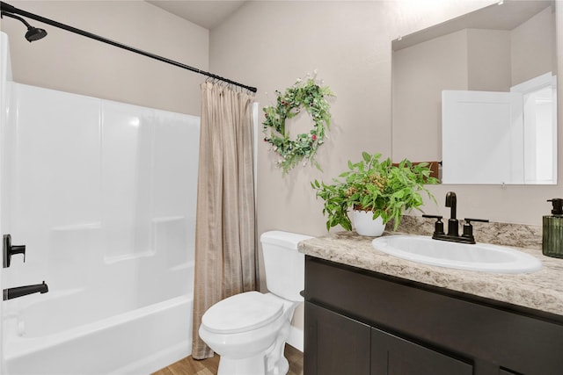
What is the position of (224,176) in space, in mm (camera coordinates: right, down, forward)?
(-396, -74, 1902)

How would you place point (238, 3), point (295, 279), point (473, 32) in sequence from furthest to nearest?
point (238, 3) > point (295, 279) > point (473, 32)

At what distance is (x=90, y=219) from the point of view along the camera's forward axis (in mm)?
2018

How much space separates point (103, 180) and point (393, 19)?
7.24 feet

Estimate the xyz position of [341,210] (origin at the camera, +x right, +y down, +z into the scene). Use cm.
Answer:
(29, 11, 130)

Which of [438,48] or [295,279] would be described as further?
[295,279]

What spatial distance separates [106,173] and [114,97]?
2.06 ft

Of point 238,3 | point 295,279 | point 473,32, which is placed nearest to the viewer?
point 473,32

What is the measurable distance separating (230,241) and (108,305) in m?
1.10

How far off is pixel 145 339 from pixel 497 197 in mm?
1949

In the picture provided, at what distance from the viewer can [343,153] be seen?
64.6 inches

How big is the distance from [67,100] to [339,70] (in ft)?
6.15

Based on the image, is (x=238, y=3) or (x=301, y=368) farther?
(x=238, y=3)

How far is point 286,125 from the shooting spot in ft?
6.46

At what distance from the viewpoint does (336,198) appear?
1313 millimetres

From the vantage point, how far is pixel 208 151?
1.86 meters

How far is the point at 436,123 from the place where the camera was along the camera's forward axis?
4.24 feet

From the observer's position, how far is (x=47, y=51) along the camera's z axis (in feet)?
6.28

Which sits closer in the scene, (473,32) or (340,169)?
(473,32)

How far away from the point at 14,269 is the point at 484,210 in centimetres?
263

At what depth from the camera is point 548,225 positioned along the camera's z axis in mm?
917

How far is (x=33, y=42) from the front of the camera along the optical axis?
1.86m

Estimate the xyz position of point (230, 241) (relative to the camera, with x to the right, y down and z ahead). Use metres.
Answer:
(-0.36, 0.38, 1.92)
